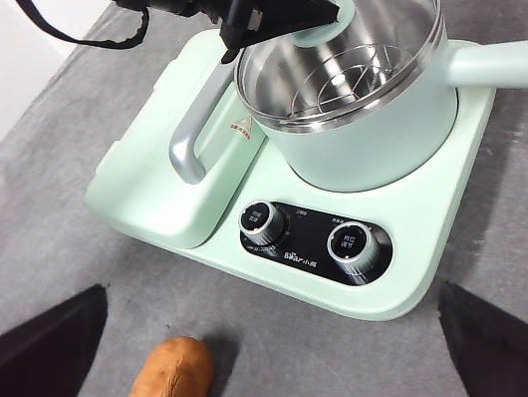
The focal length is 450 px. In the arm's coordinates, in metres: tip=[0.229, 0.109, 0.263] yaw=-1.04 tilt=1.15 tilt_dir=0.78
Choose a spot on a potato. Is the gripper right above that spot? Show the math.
Potato: pixel (169, 389)
Spot straight below the gripper: below the image
Error right in the image ≈ -0.187 m
Error up in the image ≈ 0.053 m
Image right, in the arm's axes = (cos(yaw), sin(yaw)) = (cos(-1.04), sin(-1.04)) = (0.506, -0.862)
Image up, in the arm's axes = (-sin(yaw), cos(yaw)) = (0.862, 0.506)
Move = error right × image right + error up × image up = -0.187 × (0.506, -0.862) + 0.053 × (0.862, 0.506) = (-0.049, 0.188) m
New position = tip + move = (0.229, 0.109) + (-0.049, 0.188) = (0.180, 0.297) m
Distance to move = √((-0.049)² + 0.188²) = 0.194 m
Lined up (within 0.02 m)? 0.194 ≥ 0.02, so no
